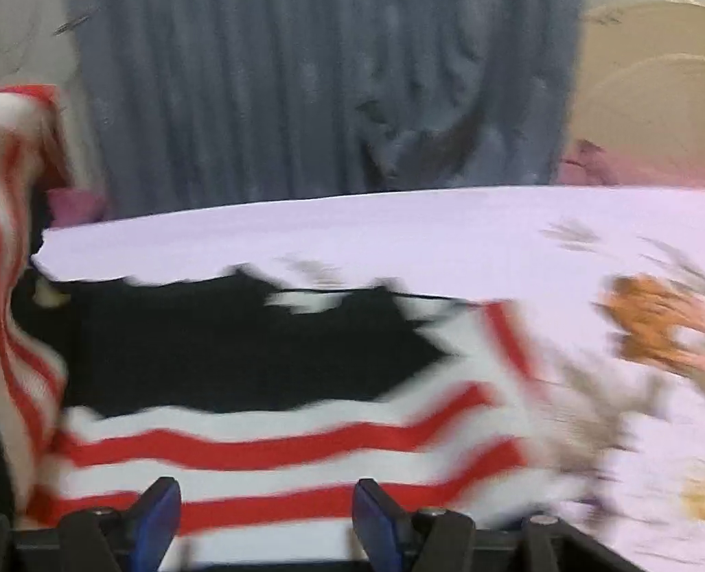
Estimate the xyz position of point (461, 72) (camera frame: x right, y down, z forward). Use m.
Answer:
(0.294, -0.556, 1.227)

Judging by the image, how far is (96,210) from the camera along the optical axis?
4.780 ft

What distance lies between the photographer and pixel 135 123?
1.373 meters

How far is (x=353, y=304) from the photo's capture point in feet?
1.024

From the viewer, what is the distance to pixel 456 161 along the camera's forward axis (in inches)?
54.19

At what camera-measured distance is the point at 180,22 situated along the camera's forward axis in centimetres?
124.9

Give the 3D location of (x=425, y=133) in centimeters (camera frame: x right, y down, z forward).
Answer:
(20.2, -40.7, 131.3)

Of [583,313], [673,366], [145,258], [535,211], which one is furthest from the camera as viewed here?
[535,211]

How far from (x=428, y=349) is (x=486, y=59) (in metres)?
1.177

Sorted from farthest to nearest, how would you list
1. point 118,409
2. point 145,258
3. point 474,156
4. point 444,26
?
point 474,156, point 444,26, point 145,258, point 118,409

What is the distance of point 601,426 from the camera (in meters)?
0.229

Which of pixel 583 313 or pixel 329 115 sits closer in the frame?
pixel 583 313

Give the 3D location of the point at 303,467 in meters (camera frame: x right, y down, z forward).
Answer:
(-0.020, 0.075, 0.203)

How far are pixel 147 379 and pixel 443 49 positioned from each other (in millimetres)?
1264

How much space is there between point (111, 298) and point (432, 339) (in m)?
0.227

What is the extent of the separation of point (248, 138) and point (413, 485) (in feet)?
4.483

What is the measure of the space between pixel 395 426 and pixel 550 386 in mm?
96

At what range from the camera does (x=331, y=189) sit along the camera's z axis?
4.936ft

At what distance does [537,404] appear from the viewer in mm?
232

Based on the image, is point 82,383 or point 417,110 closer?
point 82,383

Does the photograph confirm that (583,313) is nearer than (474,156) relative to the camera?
Yes

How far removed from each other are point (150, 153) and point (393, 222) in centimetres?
121.5

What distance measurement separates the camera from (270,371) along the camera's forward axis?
0.260 m
